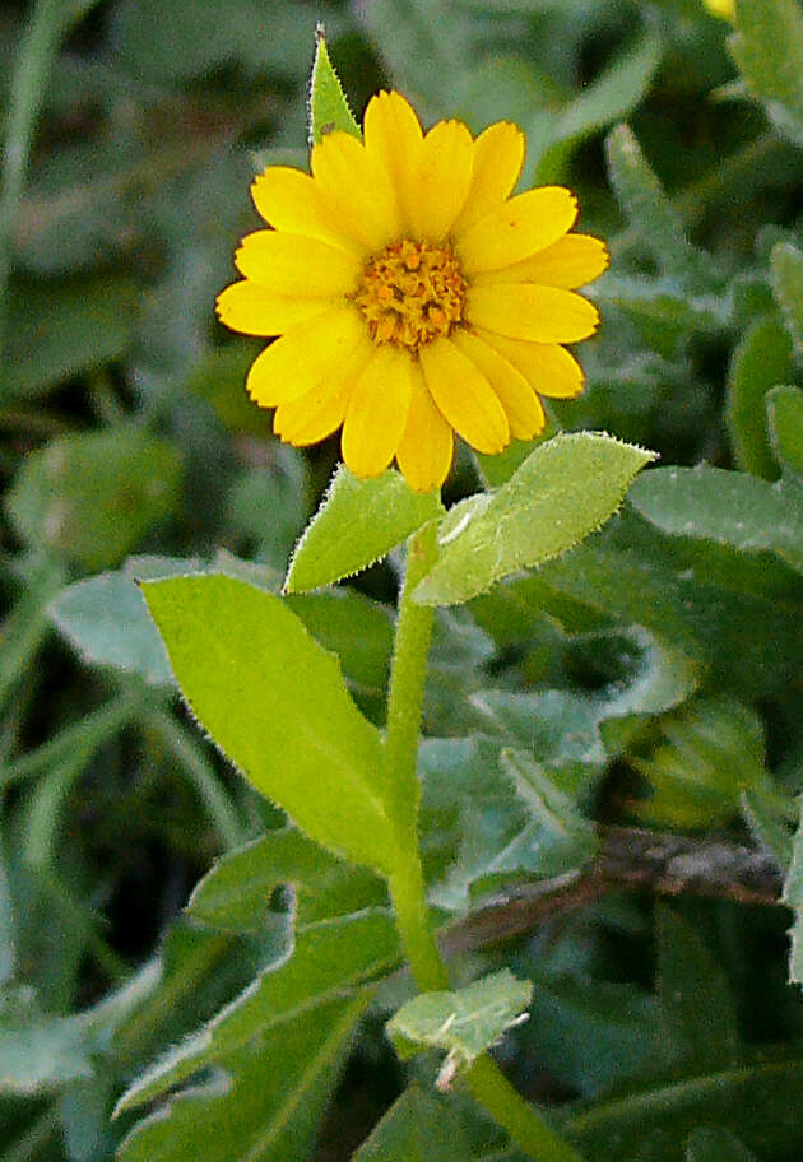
[request] What's the range from the camera to the green leaf at (278, 710)? I need it in centimetres. No need to be exact.
[reply] Around 13 cm.
[request] Compute the depth of the brown twig in camera coordinates. I need it in centimetres. No need to be exact.
[reply] Around 14 cm.
[request] camera to the flower disc florets distance pls
I need it in centimetres. No need to be exact.
[reply] Around 12 cm.
[request] From this vantage point, how far off is the dark green leaf at (274, 868)? I need it in centimetres. No need to be exact.
[reply] Around 14 cm.
[request] Let me check the distance from the flower disc florets at (412, 293) to the green leaf at (278, 710). I need it in centimetres. No need to be exact.
[reply] Around 3 cm.
